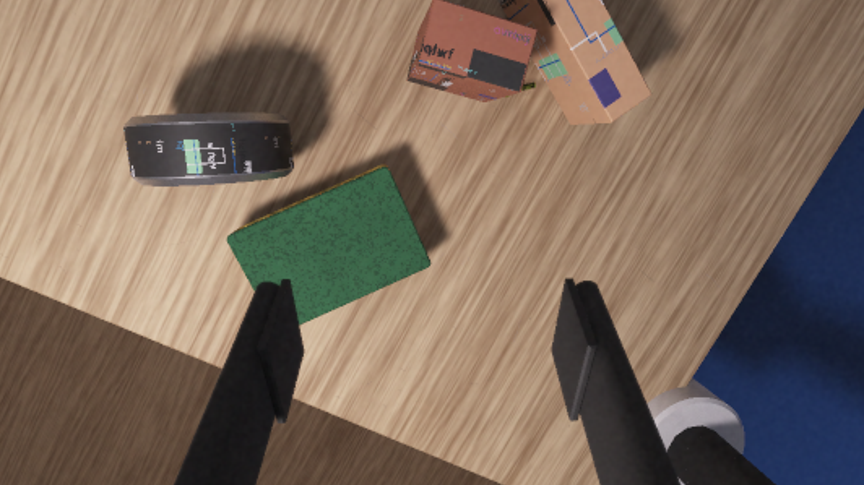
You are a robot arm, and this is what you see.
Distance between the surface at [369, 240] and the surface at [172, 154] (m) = 0.121m
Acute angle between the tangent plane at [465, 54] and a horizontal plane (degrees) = 0 deg
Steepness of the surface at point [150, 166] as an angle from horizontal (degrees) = 30 deg
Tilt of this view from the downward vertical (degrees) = 14 deg
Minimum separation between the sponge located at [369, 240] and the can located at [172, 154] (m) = 0.019m
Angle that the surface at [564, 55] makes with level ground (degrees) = 89 deg
